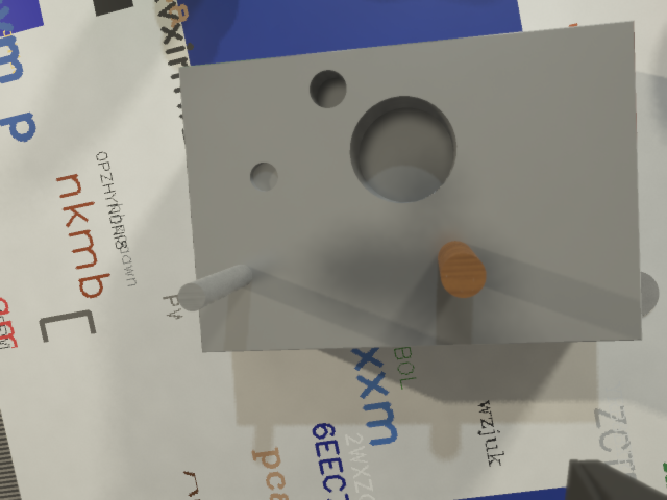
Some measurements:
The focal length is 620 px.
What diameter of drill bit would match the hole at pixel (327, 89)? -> 1.6cm
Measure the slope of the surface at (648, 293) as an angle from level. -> 0 deg
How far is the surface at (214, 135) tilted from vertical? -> 90 deg
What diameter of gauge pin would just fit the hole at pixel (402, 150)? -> 4.3cm
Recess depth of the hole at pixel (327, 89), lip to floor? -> 1.8cm
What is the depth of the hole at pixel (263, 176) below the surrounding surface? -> 0.5cm
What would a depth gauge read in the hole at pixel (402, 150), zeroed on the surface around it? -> 3.5cm
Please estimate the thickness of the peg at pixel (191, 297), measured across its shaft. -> 1.0cm
